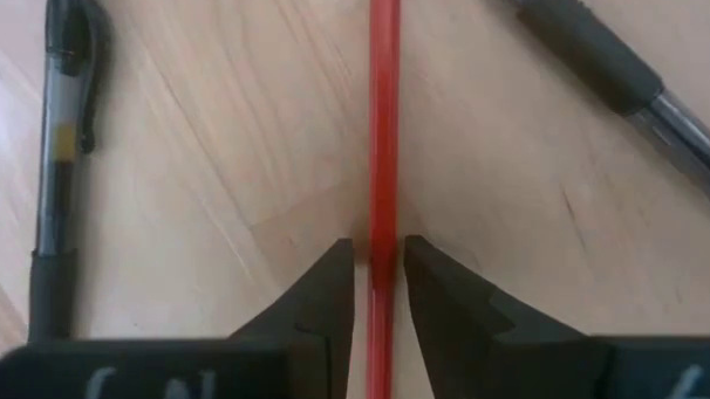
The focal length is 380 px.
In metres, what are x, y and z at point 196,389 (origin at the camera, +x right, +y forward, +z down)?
(-0.015, 0.035, 0.017)

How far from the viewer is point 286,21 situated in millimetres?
78

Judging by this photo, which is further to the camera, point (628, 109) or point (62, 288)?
point (62, 288)

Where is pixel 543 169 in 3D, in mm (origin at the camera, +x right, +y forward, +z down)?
(40, 81, -6)

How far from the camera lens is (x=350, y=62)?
79 mm

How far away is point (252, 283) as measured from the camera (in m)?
0.10

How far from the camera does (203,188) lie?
9.1cm

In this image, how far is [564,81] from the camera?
7.6 cm

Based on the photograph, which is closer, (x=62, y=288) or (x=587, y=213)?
(x=587, y=213)

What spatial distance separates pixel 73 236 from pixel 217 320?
44 mm

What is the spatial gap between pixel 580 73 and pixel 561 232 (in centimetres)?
3.4

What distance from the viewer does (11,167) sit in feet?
0.32

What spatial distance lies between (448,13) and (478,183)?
0.04 meters

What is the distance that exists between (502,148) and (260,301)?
0.226 feet

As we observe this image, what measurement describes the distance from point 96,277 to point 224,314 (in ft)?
0.12

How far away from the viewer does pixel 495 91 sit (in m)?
0.08

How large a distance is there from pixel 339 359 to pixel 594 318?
0.204 feet

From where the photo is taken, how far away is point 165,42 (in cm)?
8.2

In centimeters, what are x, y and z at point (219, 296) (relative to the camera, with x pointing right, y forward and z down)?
(-3.5, 10.0, 2.5)

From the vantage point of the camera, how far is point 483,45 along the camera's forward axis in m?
0.07
